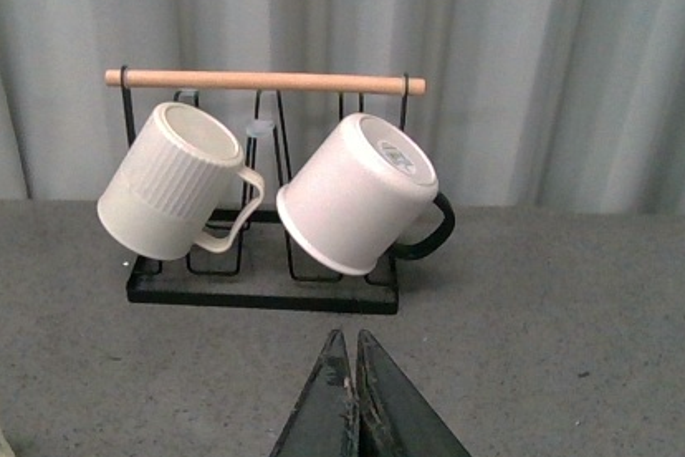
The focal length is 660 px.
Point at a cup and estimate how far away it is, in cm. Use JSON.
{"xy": [364, 186], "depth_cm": 44.5}
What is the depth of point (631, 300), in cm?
55.2
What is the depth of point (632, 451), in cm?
41.8
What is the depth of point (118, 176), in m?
0.500
